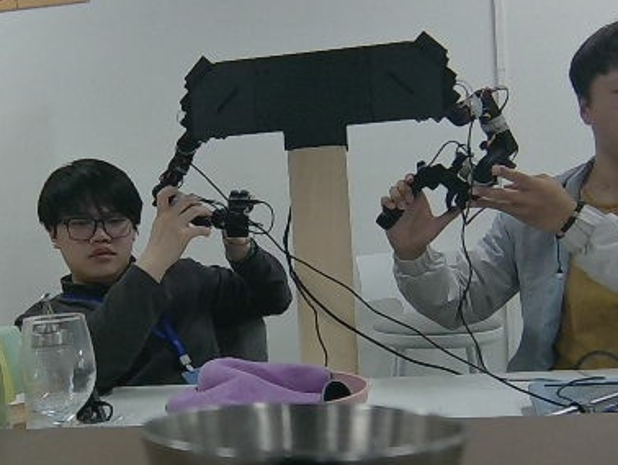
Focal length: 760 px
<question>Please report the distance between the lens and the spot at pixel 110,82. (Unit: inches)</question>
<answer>About 102.0in.</answer>
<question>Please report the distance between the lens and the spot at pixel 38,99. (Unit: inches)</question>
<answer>About 102.4in.</answer>
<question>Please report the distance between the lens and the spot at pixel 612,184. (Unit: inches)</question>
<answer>About 56.4in.</answer>
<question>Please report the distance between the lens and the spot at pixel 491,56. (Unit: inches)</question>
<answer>About 99.9in.</answer>
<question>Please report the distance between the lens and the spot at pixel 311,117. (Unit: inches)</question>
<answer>About 48.8in.</answer>
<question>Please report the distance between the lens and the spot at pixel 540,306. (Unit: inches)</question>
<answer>About 57.9in.</answer>
